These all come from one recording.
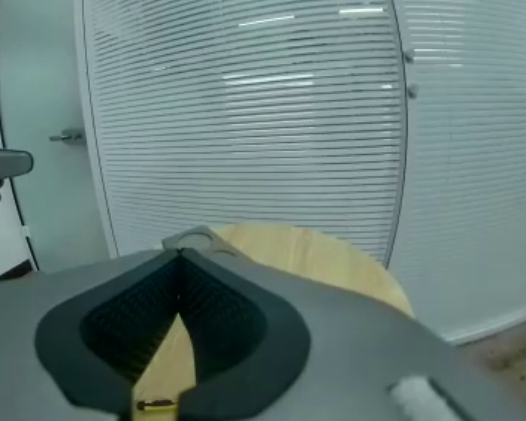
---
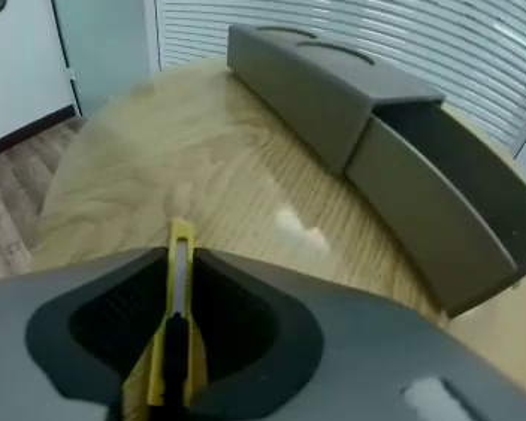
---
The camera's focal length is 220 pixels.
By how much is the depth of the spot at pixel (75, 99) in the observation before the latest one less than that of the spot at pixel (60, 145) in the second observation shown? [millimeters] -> 337
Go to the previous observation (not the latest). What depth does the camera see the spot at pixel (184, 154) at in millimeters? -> 729
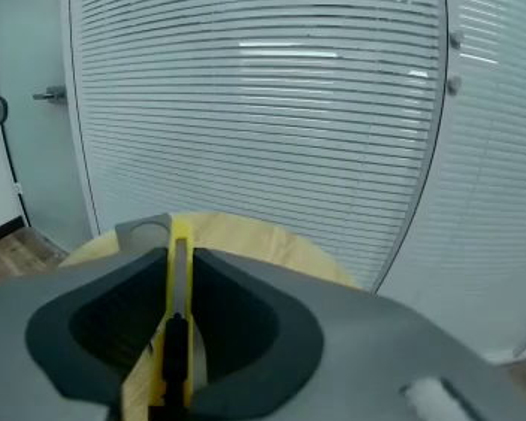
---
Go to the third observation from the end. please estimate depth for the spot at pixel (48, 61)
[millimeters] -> 564
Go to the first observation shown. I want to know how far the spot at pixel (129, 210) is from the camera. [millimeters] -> 854
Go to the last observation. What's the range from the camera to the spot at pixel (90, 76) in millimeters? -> 519
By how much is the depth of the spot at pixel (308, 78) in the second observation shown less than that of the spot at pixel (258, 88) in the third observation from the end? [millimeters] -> 453
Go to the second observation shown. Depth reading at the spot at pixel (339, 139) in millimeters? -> 164
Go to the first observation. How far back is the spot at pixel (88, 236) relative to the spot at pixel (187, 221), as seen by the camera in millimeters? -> 129
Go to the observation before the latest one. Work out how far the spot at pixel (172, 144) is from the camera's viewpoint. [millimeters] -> 175
